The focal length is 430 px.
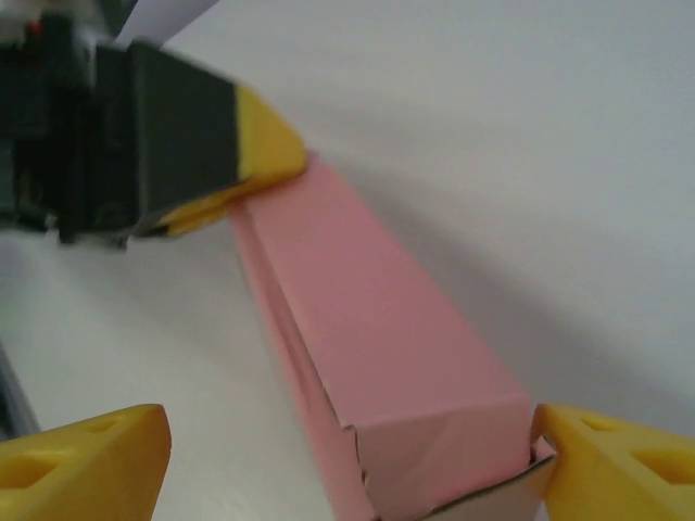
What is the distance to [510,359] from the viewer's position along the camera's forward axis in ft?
0.67

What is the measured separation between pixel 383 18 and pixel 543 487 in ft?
1.51

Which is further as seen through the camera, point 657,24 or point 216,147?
point 657,24

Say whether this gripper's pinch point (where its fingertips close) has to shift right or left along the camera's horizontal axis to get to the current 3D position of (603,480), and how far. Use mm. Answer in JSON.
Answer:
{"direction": "right", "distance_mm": 41}

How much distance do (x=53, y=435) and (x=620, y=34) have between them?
0.40 meters

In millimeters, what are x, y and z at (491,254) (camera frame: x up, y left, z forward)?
(3, -81, 241)

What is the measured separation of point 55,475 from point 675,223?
10.60 inches

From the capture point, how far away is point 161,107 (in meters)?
0.14

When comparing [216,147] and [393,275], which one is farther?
[216,147]

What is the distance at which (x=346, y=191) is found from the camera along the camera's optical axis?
0.532ft

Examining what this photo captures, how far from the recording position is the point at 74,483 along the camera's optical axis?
0.06 m

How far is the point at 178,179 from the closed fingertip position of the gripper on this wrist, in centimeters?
9.9

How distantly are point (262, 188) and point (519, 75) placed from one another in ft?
0.83

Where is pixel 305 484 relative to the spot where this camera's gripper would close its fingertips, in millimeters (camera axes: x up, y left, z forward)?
(-71, 22, 106)

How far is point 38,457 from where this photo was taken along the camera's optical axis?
7.0 centimetres

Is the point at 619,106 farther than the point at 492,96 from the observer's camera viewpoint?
No

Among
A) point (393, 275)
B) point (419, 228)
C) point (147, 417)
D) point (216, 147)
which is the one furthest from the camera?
point (419, 228)

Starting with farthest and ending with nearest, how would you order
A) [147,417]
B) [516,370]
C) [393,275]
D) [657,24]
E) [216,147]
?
[657,24], [516,370], [216,147], [393,275], [147,417]

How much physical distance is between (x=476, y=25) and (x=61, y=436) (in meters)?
0.42

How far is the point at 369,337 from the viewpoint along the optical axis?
10.3 cm

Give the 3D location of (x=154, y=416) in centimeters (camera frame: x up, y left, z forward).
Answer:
(-3.2, 4.0, 8.7)

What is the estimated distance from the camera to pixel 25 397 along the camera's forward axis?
28.8 cm

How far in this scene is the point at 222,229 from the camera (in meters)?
0.32

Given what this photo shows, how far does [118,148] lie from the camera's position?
143 millimetres

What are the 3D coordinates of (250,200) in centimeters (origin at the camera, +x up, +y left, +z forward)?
(2.3, 3.8, 16.2)

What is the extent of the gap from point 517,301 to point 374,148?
16.5 cm

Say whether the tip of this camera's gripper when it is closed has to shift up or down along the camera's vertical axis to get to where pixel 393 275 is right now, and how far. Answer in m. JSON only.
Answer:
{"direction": "up", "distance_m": 0.031}
